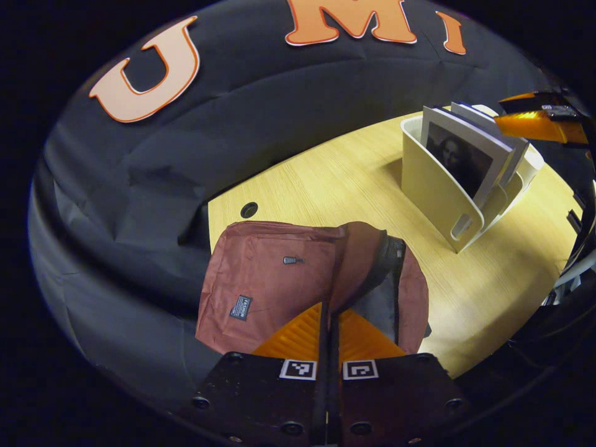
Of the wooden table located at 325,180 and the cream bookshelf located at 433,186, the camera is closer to the cream bookshelf.
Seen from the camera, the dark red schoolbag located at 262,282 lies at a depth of thirty-five centimetres.
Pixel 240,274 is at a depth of thirty-six centimetres.
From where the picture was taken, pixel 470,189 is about twenty-three centimetres away.
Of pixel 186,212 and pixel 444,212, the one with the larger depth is pixel 186,212.
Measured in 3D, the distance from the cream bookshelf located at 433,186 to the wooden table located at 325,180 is thirty centimetres.
